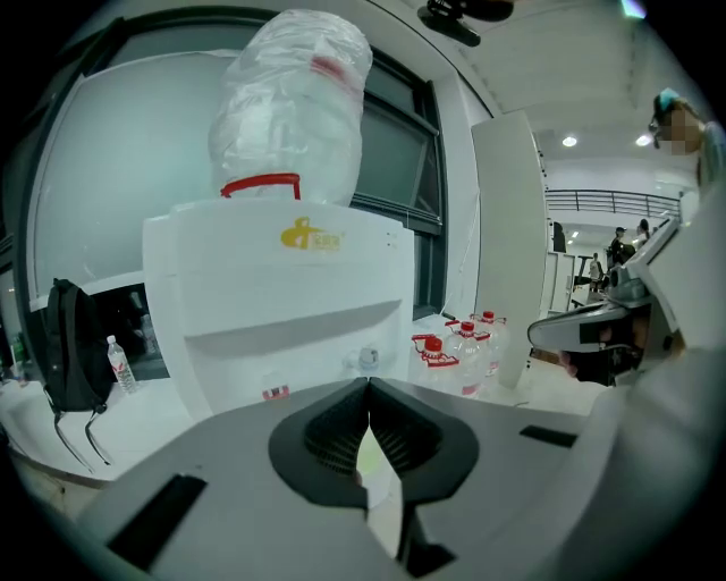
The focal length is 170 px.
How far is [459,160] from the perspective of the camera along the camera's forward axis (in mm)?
1010

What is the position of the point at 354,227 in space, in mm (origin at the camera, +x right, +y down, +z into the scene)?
(-11, -64, 167)

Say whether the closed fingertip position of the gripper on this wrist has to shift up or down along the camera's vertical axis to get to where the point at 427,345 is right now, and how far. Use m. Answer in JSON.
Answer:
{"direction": "down", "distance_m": 0.144}

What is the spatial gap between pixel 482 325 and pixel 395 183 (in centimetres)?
111.4

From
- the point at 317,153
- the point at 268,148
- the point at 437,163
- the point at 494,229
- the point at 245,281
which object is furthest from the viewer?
the point at 437,163

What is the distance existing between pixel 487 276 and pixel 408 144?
116.1 centimetres

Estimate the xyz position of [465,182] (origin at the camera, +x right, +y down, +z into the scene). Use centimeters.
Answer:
(73.1, -79.0, 102.0)

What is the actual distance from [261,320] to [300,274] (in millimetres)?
50

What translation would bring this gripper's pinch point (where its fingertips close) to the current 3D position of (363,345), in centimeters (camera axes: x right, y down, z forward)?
(-1.0, 2.6, 12.9)

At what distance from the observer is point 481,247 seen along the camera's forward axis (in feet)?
3.359

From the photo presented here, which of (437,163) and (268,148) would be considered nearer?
(268,148)

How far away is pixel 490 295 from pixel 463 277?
23.3cm

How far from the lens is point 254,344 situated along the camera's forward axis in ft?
0.498

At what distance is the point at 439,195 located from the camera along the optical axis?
1.158 meters

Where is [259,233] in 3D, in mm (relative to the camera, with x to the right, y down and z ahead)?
(-82, -44, 116)

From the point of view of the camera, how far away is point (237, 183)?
14.6cm

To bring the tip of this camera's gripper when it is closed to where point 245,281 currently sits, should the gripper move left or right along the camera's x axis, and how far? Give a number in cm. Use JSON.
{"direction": "left", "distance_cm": 9.9}

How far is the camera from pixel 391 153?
103.1 cm

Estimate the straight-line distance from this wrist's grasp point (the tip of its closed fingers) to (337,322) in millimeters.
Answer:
108

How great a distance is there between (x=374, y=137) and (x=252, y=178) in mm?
1200

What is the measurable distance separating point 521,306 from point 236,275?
128.6cm

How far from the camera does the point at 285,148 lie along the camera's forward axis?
0.143 m

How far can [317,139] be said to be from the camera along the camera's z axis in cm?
15.6

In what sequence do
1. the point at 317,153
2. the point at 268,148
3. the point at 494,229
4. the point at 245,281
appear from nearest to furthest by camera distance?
the point at 245,281
the point at 268,148
the point at 317,153
the point at 494,229

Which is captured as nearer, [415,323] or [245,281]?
[245,281]

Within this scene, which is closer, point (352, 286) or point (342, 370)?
point (352, 286)

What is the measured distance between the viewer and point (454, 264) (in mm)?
1199
